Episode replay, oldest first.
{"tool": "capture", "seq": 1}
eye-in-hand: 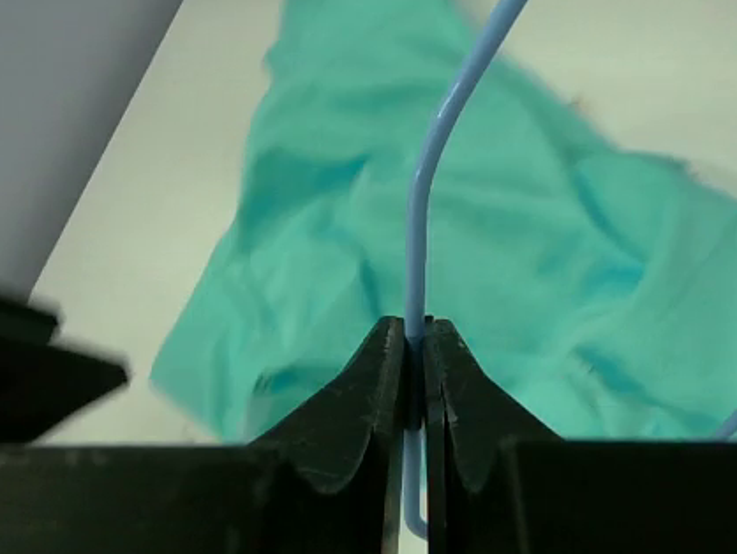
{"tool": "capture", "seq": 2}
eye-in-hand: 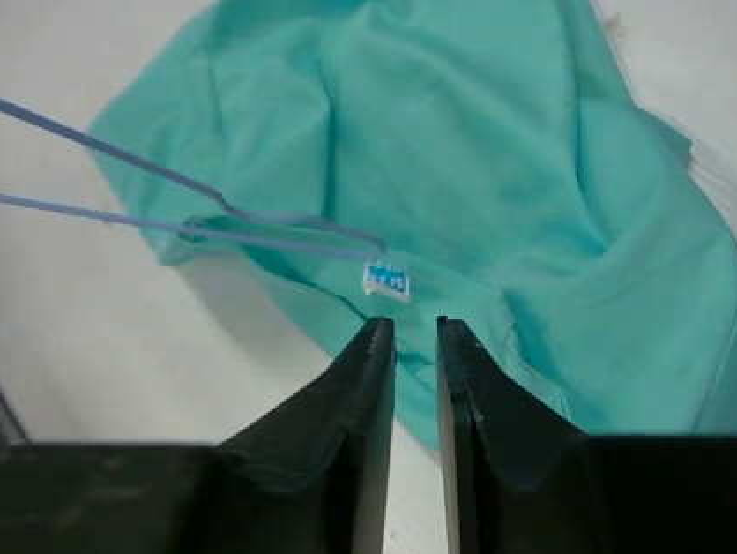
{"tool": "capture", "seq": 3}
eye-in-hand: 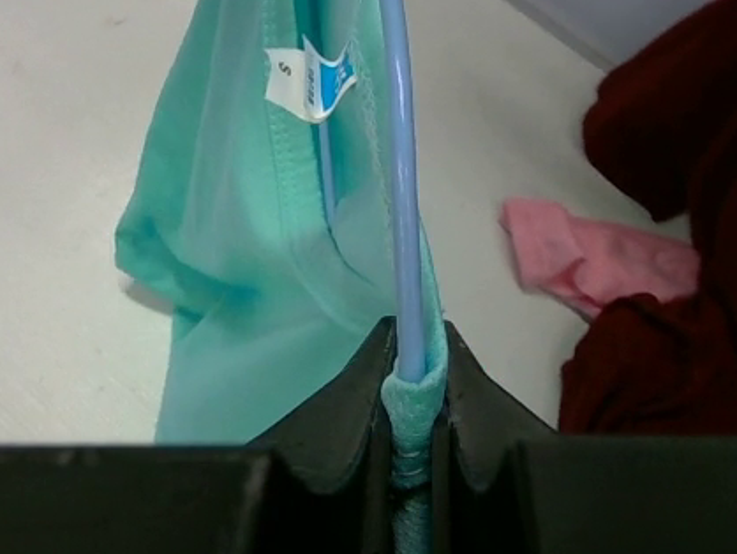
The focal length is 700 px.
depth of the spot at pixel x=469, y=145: 23.5 inches
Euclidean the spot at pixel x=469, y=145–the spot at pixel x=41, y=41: 14.5 inches
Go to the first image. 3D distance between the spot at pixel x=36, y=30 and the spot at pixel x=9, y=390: 20.3 inches
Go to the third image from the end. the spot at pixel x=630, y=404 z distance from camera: 11.5 inches
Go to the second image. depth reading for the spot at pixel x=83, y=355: 18.9 inches
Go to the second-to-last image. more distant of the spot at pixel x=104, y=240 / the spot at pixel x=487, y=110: The spot at pixel x=104, y=240
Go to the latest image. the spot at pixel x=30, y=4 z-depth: 23.3 inches
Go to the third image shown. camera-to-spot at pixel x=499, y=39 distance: 25.4 inches
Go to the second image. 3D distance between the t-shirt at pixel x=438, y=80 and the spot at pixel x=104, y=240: 10.2 inches
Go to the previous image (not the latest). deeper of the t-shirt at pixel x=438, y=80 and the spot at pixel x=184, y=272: The spot at pixel x=184, y=272
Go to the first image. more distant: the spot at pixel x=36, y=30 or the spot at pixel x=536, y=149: The spot at pixel x=36, y=30
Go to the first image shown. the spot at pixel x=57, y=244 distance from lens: 27.6 inches
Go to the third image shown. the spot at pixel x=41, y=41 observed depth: 22.8 inches
